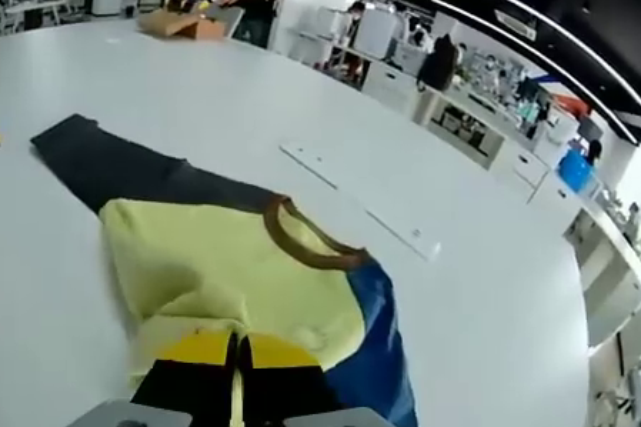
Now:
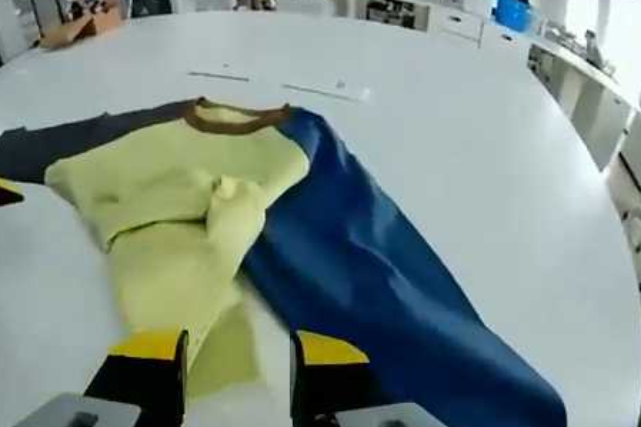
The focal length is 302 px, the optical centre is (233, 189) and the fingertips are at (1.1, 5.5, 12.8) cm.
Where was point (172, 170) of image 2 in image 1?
[233, 276]
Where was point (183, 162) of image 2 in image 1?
[247, 271]
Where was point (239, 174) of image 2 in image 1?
[297, 316]
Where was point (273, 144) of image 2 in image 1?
[338, 293]
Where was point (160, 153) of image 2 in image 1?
[228, 248]
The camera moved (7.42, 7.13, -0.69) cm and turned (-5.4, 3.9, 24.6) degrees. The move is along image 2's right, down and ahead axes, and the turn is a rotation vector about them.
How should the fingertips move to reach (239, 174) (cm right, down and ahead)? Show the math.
Match in image 1: (297, 316)
Lens distortion: too large to triangulate
Depth ≈ 24.7 cm
Right of the camera = (x − centre x) × depth ÷ focal length = (239 − 233) × 24.7 ÷ 302 = 0.5 cm
Down from the camera = (y − centre y) × depth ÷ focal length = (174 − 189) × 24.7 ÷ 302 = -1.2 cm
From the fingertips = (right, down, depth) − fingertips = (0.5, -1.2, 24.7) − (1.1, 5.5, 12.8) = (-0.6, -6.7, 11.9) cm
Would closing now pinch that exact spot? no
